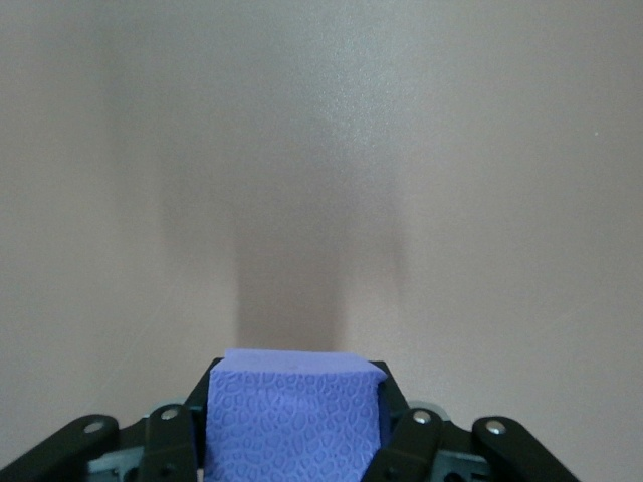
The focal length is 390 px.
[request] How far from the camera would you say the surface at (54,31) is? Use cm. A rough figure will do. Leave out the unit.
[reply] 26
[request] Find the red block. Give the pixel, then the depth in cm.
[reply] Can't see any red block.
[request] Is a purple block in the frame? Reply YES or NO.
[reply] YES.
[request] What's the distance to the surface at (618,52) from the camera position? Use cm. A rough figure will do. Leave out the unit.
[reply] 23
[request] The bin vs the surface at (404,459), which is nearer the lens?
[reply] Can't see any bin.
